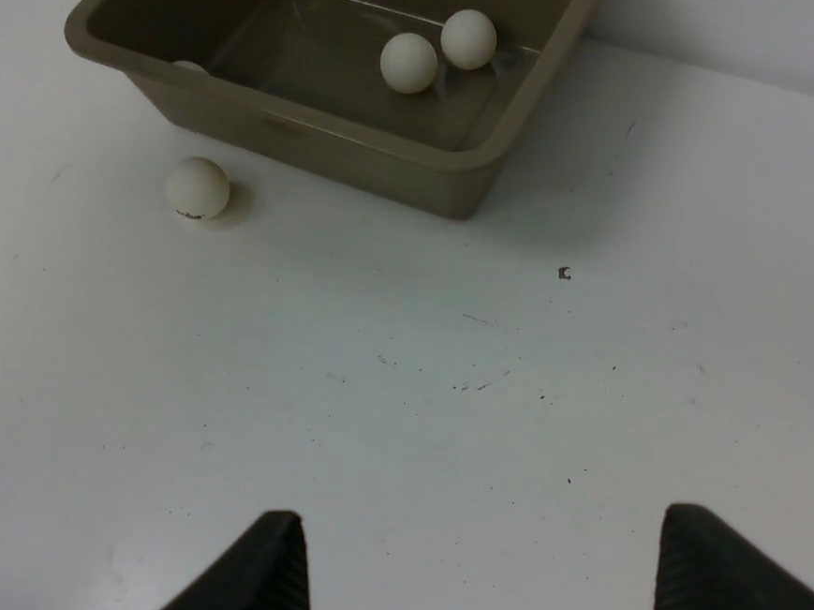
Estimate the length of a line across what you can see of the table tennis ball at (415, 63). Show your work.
Physical size ≈ 3.9 cm
Edge pixels: (380, 63), (436, 63)
Size in pixels = 436 − 380 = 56 px
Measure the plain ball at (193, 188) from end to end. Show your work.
Physical size ≈ 3.9 cm
Edge pixels: (165, 188), (229, 188)
Size in pixels = 229 − 165 = 64 px
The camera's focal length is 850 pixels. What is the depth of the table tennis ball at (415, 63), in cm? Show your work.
Depth = focal length × physical size / size in pixels = 850 × 3.9 / 56 = 59.2 cm
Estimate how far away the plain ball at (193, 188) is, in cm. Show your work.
Depth = focal length × physical size / size in pixels = 850 × 3.9 / 64 = 51.8 cm
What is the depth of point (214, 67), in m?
0.64
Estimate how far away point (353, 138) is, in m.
0.48
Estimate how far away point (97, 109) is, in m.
0.63
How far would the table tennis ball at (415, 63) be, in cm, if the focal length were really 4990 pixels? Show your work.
Depth = focal length × physical size / size in pixels = 4990 × 3.9 / 56 = 347.5 cm
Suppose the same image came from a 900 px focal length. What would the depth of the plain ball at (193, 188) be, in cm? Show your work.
Depth = focal length × physical size / size in pixels = 900 × 3.9 / 64 = 54.8 cm
